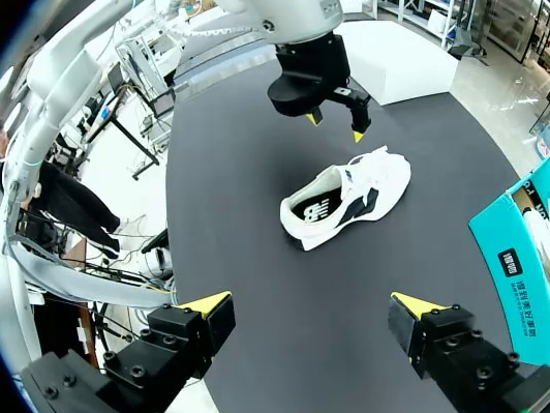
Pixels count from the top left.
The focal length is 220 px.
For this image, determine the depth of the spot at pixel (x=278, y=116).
Close to 24 in.
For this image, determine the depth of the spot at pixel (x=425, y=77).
Close to 17 in.
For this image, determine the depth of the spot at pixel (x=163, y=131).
Close to 69 in.
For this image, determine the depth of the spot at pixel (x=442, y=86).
Close to 18 in.
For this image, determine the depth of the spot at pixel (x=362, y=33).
Close to 20 in.
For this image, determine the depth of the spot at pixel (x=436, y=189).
Close to 15 in.
